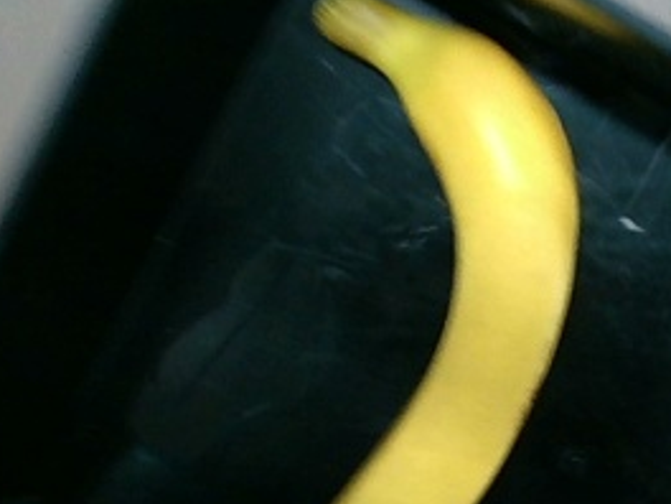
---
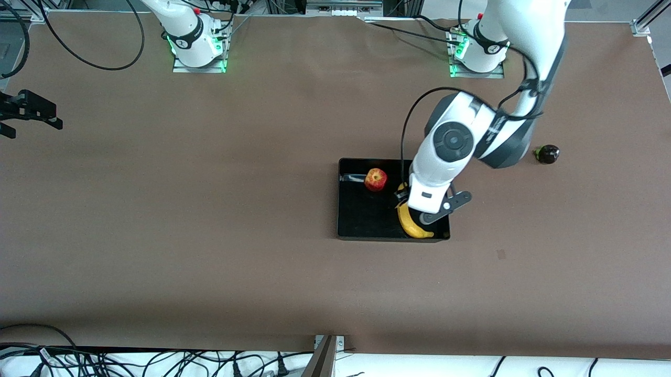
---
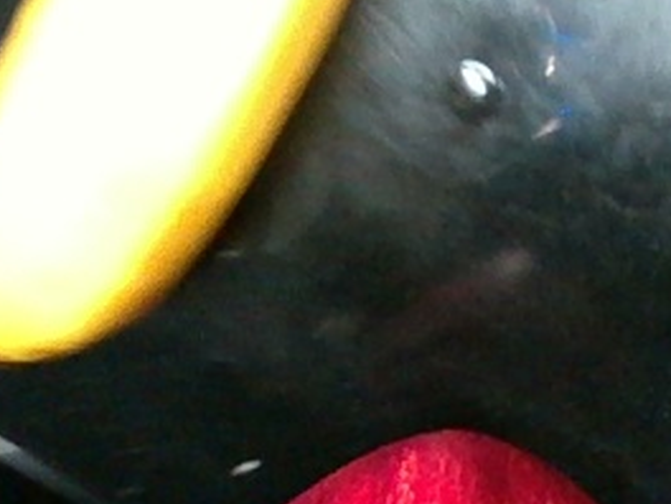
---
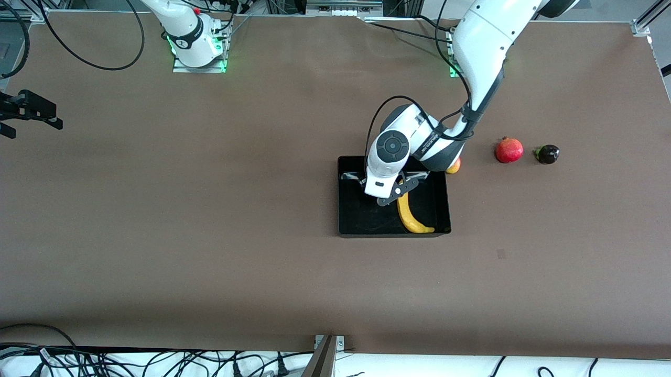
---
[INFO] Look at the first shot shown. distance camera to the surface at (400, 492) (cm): 28.6
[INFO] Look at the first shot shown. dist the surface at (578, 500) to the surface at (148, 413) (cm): 14.4
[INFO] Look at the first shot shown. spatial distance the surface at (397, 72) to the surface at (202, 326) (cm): 10.8
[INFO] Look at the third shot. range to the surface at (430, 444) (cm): 13.9
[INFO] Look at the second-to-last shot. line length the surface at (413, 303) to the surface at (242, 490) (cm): 5.3
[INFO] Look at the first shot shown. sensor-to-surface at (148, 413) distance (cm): 33.9
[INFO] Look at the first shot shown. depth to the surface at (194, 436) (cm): 33.7
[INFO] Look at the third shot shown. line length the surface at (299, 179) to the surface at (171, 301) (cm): 3.5
